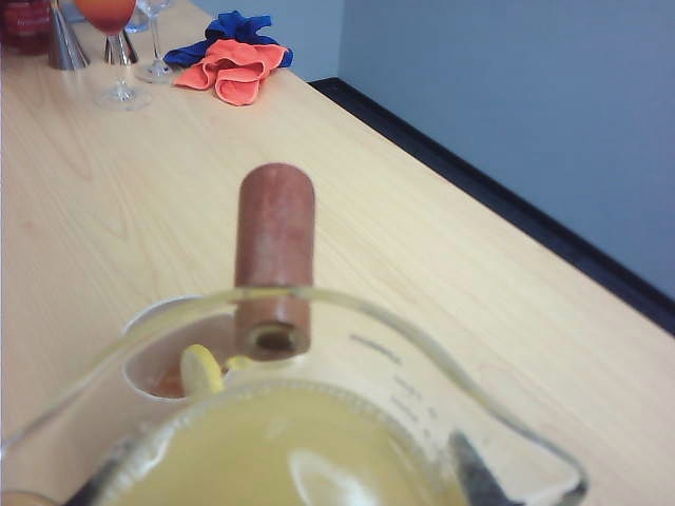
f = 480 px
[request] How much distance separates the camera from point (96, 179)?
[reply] Approximately 21.5 inches
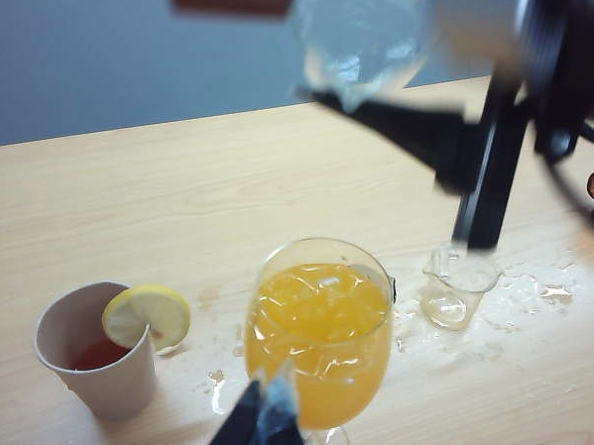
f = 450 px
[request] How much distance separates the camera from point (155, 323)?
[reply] Approximately 12.6 inches
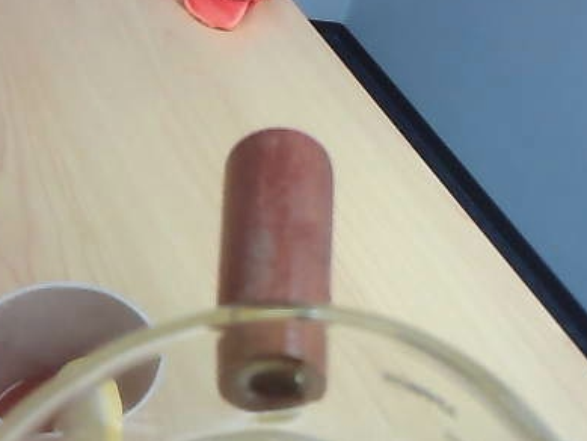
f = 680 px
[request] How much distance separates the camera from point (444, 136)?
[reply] Approximately 86.7 inches
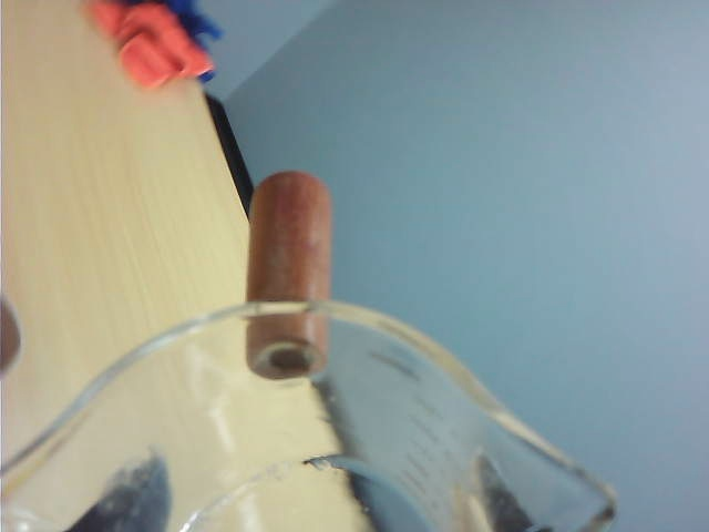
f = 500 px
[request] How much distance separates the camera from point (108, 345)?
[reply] Approximately 16.8 inches
